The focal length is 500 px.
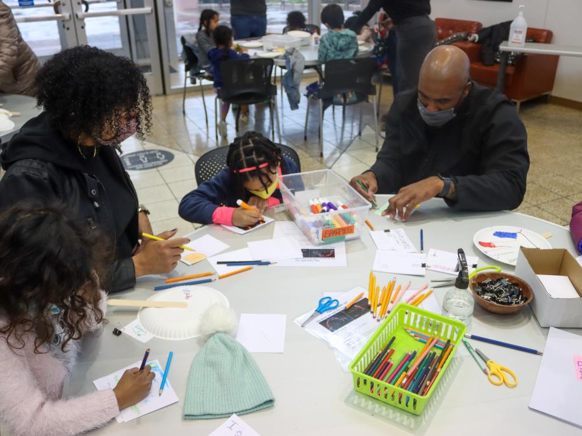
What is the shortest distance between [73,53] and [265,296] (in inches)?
39.7

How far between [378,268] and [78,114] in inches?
41.4

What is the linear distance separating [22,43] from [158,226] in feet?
4.92

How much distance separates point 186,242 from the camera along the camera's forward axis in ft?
5.61

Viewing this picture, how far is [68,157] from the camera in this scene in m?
1.58

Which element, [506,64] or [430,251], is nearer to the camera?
[430,251]

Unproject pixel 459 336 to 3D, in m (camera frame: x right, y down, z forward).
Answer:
(0.41, 0.29, 1.20)

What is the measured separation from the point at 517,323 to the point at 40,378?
1197 millimetres

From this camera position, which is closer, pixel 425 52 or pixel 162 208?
pixel 162 208

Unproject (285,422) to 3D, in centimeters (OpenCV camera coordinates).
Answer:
(-1, 44, 106)

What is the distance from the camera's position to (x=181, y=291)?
149 centimetres

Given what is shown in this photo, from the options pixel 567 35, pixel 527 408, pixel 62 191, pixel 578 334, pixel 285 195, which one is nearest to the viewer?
pixel 527 408

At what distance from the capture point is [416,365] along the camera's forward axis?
45.2 inches

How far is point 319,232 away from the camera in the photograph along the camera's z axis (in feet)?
5.69

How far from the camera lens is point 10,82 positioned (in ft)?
10.8

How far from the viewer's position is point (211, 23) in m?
5.52

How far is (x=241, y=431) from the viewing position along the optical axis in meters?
1.04

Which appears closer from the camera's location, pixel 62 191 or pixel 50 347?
pixel 50 347

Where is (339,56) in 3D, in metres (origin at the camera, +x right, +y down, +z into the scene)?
(0.47, -1.57, 4.84)

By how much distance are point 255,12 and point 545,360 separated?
6.29m

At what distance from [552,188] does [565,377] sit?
128 inches

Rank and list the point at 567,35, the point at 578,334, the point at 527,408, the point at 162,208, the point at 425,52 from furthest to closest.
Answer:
the point at 567,35 > the point at 425,52 > the point at 162,208 > the point at 578,334 > the point at 527,408

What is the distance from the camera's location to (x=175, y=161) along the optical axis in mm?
4716
